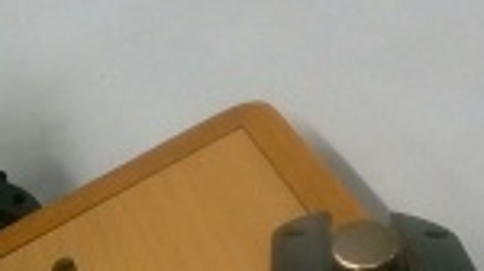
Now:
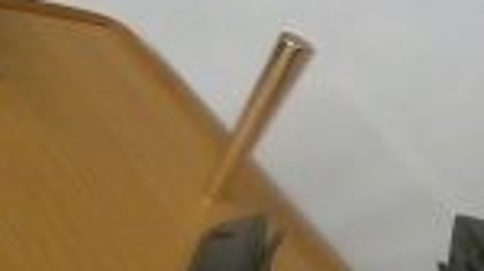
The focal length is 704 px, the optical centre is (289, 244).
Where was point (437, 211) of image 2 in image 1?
out of view
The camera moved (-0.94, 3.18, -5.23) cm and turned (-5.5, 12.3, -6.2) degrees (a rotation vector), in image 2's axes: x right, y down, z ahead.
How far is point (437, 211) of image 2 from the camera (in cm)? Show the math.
Match in image 1: out of view, so can't triangulate
Estimated depth ~ 18.3 cm
